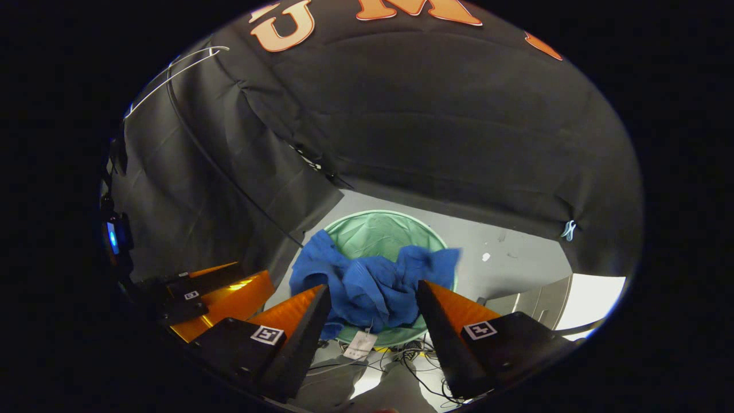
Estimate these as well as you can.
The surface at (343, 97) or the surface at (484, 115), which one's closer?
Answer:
The surface at (484, 115)
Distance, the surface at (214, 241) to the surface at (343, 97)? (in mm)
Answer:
~1010 mm
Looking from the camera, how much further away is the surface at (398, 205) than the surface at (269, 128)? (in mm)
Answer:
~285 mm
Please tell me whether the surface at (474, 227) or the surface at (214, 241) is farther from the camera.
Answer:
The surface at (474, 227)
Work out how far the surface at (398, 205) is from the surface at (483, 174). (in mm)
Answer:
~534 mm
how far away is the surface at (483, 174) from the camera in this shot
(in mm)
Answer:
~650 mm
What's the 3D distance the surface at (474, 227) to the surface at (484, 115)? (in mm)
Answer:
~740 mm
